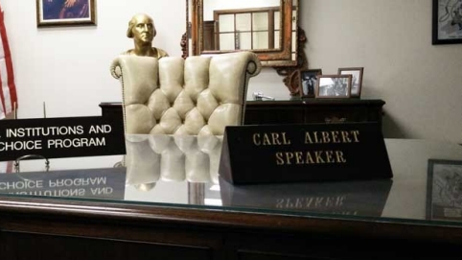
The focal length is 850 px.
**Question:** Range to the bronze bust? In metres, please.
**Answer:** 4.38

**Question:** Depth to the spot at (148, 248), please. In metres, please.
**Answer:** 1.54

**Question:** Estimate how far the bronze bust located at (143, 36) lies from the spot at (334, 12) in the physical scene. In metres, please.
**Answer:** 1.03

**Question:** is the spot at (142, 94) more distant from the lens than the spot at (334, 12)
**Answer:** no

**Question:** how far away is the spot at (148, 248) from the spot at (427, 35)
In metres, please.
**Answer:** 3.30

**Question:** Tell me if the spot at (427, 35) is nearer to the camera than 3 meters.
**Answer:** no

